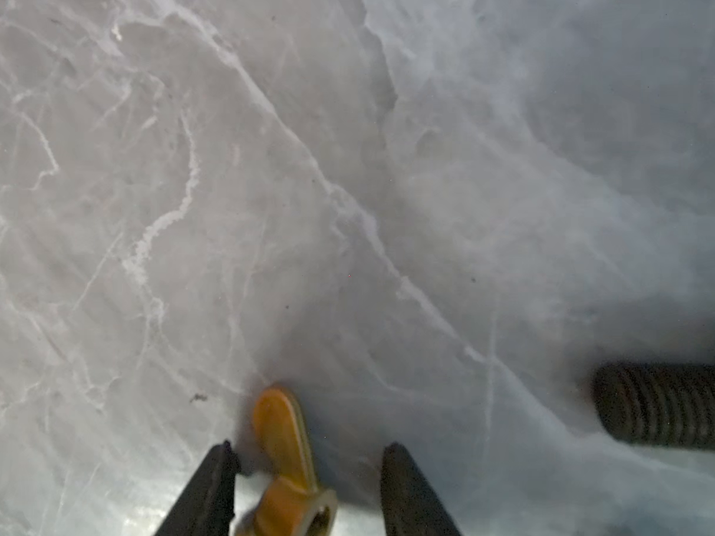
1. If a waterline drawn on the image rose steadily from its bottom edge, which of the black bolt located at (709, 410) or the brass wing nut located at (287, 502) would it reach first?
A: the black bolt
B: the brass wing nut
B
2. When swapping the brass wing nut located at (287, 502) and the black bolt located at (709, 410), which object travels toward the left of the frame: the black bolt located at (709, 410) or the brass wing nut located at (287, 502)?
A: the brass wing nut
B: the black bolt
B
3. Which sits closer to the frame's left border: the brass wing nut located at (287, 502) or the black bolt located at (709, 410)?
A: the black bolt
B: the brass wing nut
B
